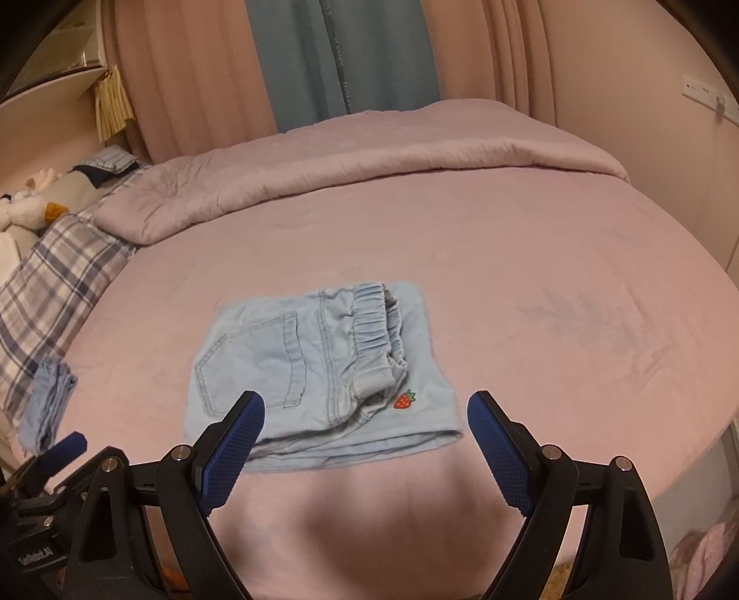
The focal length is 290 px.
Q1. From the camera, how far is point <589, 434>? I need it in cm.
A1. 17.0 centimeters

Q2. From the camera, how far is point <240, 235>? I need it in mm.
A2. 544 millimeters

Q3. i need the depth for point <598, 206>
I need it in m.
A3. 0.406 meters

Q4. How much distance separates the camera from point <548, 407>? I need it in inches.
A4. 7.8 inches

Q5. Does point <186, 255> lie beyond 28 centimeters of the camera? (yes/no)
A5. yes

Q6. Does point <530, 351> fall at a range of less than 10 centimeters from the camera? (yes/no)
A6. no

